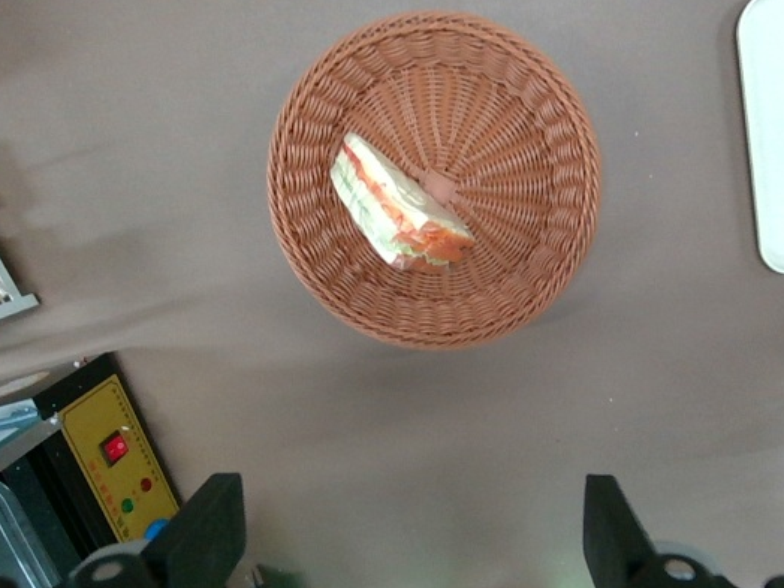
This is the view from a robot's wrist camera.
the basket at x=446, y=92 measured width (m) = 0.291
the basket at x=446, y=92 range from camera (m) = 0.528
